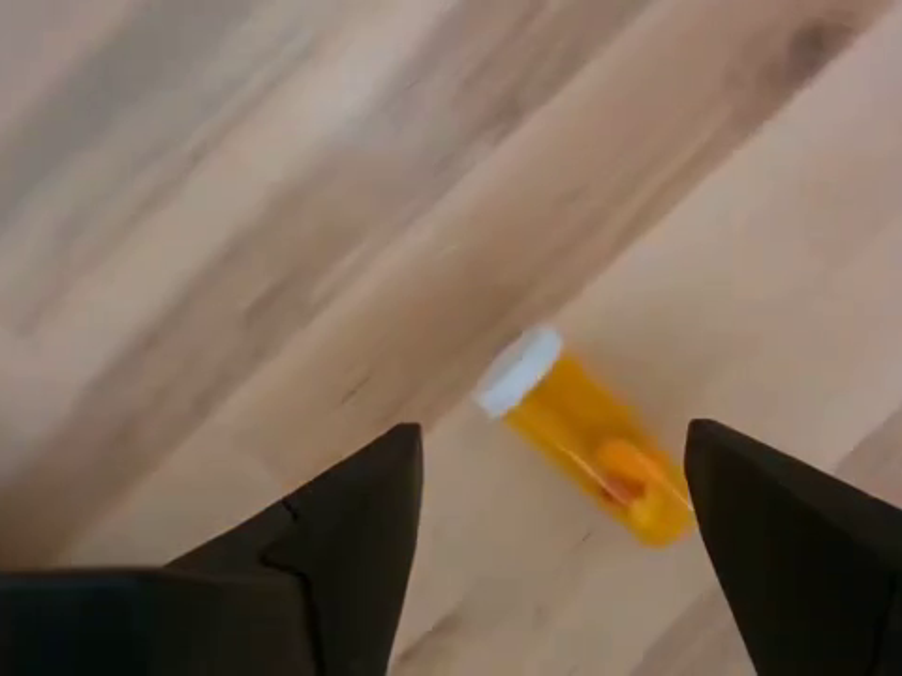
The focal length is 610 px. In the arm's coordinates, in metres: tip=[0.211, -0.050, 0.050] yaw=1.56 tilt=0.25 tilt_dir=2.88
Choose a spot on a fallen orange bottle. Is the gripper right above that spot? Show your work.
Fallen orange bottle: pixel (585, 436)
Where the gripper would land: (527, 398)
Error right in the picture ≈ 0.015 m
Error up in the picture ≈ -0.011 m
Picture right, in the arm's axes = (cos(yaw), sin(yaw)) = (cos(1.56), sin(1.56)) = (0.011, 1.000)
Picture up, in the arm's axes = (-sin(yaw), cos(yaw)) = (-1.000, 0.011)
Move = error right · picture right + error up · picture up = 0.015 · (0.011, 1.000) + (-0.011) · (-1.000, 0.011) = (0.011, 0.015) m
Goal = tip + move = (0.211, -0.050) + (0.011, 0.015) = (0.222, -0.035) m
Length of the move = √(0.011² + 0.015²) = 0.019 m
Lined up (within 0.02 m)? 0.019 < 0.02, so yes
